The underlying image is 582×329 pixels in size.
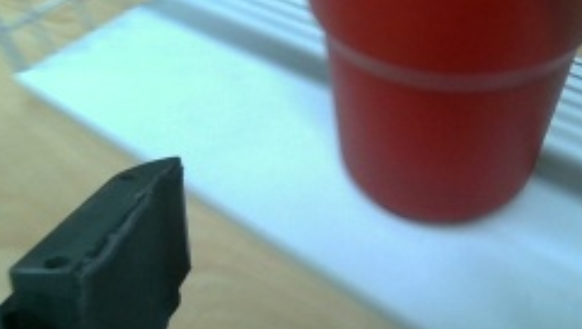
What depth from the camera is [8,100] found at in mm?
286

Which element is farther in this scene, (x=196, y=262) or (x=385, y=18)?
(x=196, y=262)

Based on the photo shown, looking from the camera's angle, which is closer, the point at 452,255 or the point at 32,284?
the point at 32,284

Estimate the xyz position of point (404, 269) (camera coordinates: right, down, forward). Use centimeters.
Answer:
(3.9, 3.6, 17.7)

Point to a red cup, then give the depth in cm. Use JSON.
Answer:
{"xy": [457, 25], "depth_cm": 11.5}

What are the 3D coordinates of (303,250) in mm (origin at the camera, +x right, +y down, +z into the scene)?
(5, 30, 188)

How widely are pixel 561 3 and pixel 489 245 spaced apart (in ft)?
0.30

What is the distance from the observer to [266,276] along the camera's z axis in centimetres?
19.5

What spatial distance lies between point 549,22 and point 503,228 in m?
0.09

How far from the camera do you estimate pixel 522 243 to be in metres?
0.18

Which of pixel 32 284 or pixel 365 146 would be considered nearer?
pixel 32 284

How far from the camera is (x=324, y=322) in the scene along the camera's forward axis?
7.09 inches

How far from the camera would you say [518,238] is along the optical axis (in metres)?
0.18

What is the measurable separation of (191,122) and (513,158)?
0.463 ft

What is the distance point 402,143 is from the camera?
0.507ft

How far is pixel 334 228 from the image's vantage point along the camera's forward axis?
0.630ft

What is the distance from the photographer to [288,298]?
18.8 centimetres

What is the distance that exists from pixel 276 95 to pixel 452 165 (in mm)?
111
